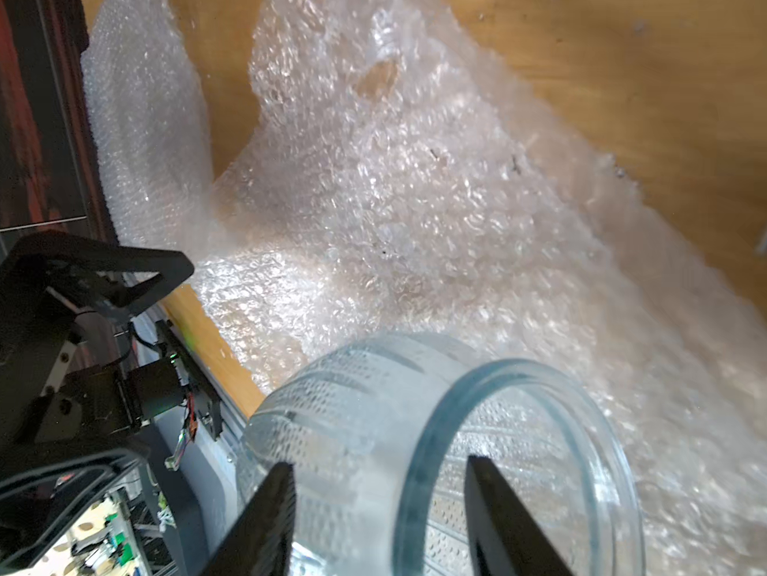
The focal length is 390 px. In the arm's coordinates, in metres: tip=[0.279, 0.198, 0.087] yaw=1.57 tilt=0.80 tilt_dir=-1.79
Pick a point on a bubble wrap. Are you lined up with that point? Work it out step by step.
Bubble wrap: pixel (414, 204)
Spot straight below the gripper: (522, 356)
Offset right in the picture: about -0.054 m
Offset up in the picture: about 0.047 m
Picture right, in the arm's axes = (cos(yaw), sin(yaw)) = (cos(1.57), sin(1.57)) = (0.001, 1.000)
Picture up, in the arm's axes = (-sin(yaw), cos(yaw)) = (-1.000, 0.001)
Move = offset right * picture right + offset up * picture up = -0.054 * (0.001, 1.000) + 0.047 * (-1.000, 0.001) = (-0.047, -0.054) m
New position = tip + move = (0.279, 0.198) + (-0.047, -0.054) = (0.232, 0.144) m
Distance to move = sqrt((-0.047)^2 + (-0.054)^2) = 0.072 m
Lined up (within 0.02 m)? 0.072 >= 0.02, so no
